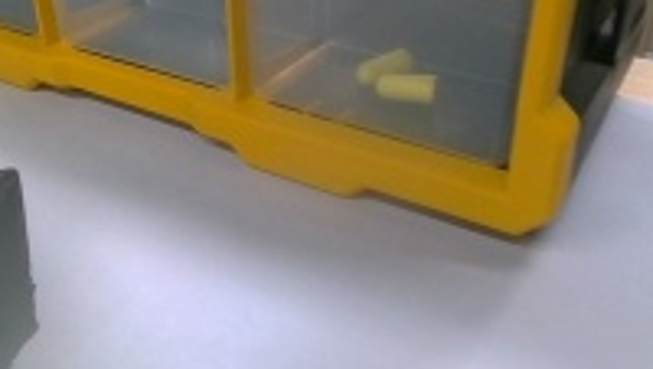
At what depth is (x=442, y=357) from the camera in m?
0.215

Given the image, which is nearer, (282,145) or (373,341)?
(373,341)

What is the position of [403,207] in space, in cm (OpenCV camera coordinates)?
(2.9, 0.8, 27.6)

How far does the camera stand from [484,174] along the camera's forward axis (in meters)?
0.253

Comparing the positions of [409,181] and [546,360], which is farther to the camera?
[409,181]

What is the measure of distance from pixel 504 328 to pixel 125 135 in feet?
0.620

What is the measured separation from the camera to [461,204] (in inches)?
10.01

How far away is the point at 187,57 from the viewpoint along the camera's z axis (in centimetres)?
31.1

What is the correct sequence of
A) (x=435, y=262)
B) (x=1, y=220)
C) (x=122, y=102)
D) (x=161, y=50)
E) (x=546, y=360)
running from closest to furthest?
(x=1, y=220), (x=546, y=360), (x=435, y=262), (x=161, y=50), (x=122, y=102)

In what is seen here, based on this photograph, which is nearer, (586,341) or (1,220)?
(1,220)

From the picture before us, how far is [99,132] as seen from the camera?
1.064ft

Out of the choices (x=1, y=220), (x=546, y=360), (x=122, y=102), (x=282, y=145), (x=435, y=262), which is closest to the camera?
(x=1, y=220)

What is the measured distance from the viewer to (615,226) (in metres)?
0.266

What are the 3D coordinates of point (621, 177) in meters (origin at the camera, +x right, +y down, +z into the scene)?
(0.119, -0.003, 0.293)

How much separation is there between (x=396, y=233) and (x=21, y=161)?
6.54 inches

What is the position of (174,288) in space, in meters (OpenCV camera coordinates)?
(-0.051, 0.035, 0.239)

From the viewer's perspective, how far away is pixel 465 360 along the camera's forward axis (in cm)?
21.4

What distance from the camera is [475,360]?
21.4 cm

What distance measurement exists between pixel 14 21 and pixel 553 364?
0.309 metres

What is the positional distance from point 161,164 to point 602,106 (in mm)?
180

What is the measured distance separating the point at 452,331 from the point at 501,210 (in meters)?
0.049

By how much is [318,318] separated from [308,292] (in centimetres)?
1.3

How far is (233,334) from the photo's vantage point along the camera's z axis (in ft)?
0.729
